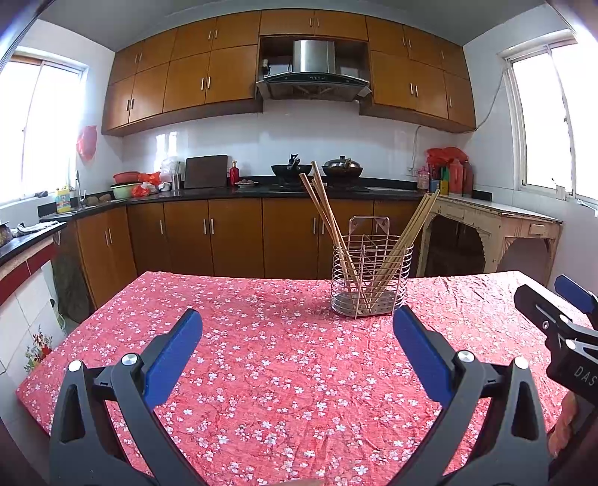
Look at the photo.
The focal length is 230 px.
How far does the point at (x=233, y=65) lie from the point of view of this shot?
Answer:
1366 mm
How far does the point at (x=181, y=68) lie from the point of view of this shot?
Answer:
1340 mm
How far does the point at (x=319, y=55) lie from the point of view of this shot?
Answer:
1403 mm
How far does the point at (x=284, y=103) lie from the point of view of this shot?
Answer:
1810 mm
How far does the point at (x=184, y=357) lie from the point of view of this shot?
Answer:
83 mm
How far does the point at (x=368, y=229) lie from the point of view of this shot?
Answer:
1551 mm
